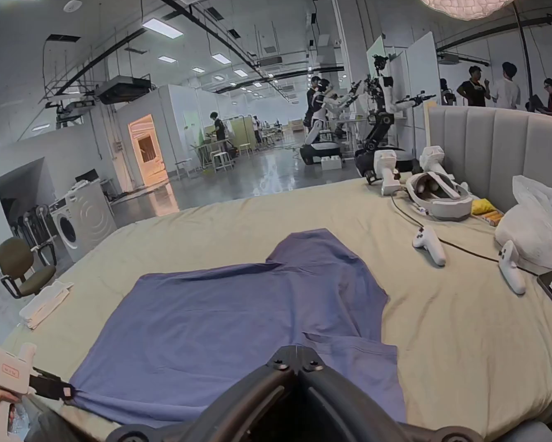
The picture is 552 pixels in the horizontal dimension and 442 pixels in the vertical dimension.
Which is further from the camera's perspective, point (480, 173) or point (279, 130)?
point (279, 130)

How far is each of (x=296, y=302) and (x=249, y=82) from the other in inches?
310.25

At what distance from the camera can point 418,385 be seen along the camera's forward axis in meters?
0.23

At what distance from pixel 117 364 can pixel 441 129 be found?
138.8cm

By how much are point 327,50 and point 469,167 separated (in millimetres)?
7667

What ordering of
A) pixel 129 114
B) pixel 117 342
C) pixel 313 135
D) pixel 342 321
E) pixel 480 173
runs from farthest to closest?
pixel 129 114
pixel 313 135
pixel 480 173
pixel 117 342
pixel 342 321

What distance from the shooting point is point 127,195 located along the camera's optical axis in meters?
6.38

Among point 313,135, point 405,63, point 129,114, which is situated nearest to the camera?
point 405,63

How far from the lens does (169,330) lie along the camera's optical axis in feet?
1.42

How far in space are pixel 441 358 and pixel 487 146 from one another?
2.458ft

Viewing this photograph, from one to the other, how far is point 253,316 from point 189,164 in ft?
23.32

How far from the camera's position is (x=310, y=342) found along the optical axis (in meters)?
0.34

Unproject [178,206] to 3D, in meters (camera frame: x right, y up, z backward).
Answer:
(-1.614, 0.261, -3.689)

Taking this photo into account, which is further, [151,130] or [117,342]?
[151,130]

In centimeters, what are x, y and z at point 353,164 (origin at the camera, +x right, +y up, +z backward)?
(122.3, 93.4, -359.4)

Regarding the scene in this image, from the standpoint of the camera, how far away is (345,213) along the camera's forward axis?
0.79 metres

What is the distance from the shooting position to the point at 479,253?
1.394ft

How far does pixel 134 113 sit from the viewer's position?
21.162 feet

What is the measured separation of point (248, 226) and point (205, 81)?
800.4 cm

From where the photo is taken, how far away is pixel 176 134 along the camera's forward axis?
21.744 feet

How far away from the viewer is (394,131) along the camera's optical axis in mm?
3868

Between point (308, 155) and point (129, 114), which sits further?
point (129, 114)

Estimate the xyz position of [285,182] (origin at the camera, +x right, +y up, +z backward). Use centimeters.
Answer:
(13.7, 55.8, -341.2)
